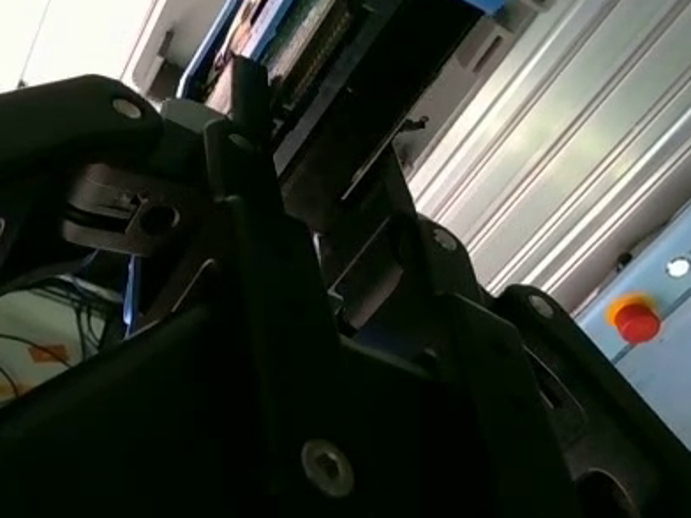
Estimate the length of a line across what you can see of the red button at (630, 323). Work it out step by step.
Physical size ≈ 3.2 cm
Endpoints: (614, 323), (660, 323)
Apparent size = 660 - 614 = 46 px
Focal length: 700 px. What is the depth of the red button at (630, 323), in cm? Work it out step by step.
Distance from the camera = focal length · physical size / apparent size = 700 · 3.2 / 46 = 48.7 cm
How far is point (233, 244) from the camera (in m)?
0.091
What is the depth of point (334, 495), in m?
0.064
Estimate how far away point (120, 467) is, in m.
0.064
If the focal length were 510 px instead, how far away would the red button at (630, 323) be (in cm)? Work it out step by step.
Distance from the camera = focal length · physical size / apparent size = 510 · 3.2 / 46 = 35.5 cm
